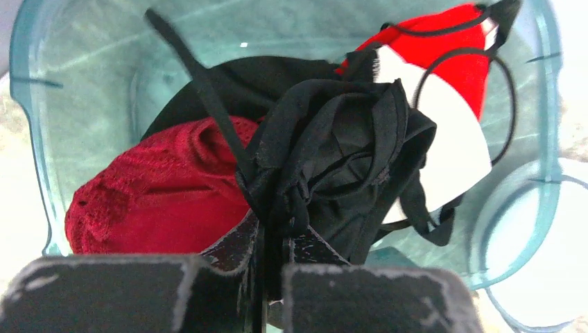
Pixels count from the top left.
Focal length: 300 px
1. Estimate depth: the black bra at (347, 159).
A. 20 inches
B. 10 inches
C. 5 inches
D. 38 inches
C. 5 inches
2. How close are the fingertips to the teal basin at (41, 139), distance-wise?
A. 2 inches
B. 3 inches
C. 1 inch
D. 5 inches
D. 5 inches
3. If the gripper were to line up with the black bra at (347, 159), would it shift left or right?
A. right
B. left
A. right
